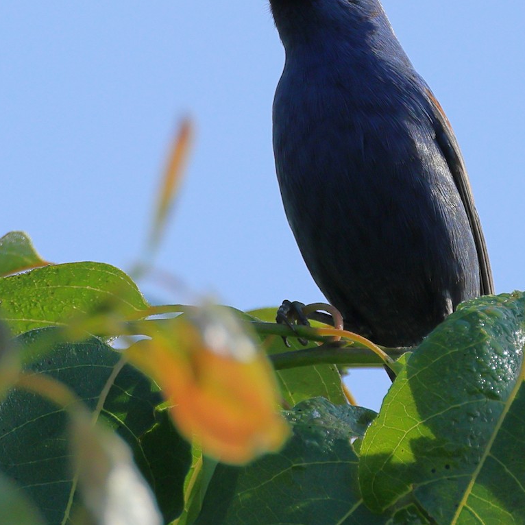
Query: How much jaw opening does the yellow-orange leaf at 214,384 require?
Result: Looks like 24 millimeters.
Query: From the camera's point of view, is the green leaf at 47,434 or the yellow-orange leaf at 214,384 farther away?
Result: I'd go with the green leaf.
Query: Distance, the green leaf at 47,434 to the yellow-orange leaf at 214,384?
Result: Approximately 187 millimeters.
